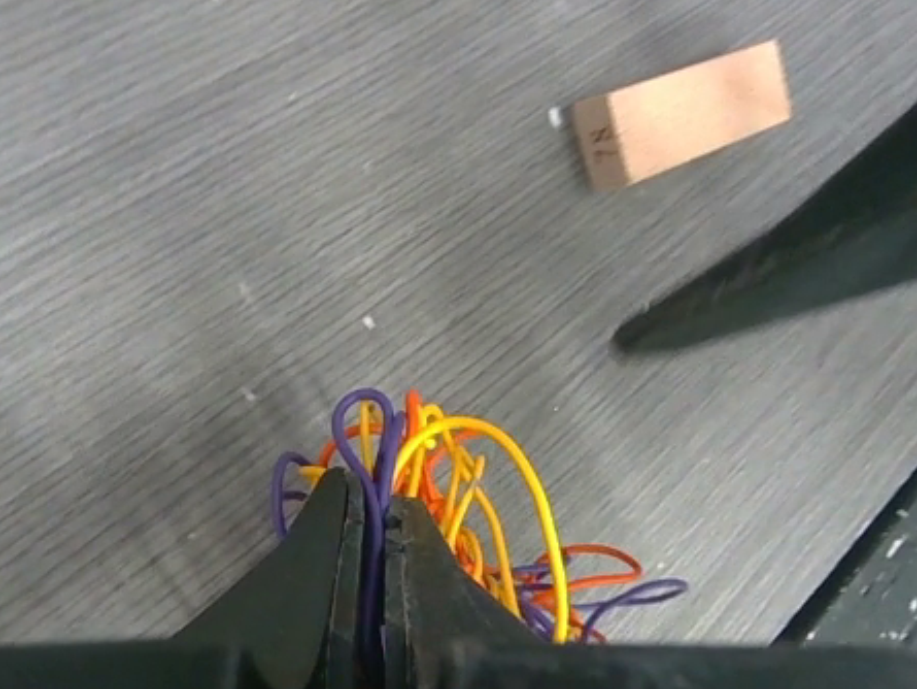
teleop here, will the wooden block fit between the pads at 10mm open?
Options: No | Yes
No
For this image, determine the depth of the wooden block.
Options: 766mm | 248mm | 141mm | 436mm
248mm
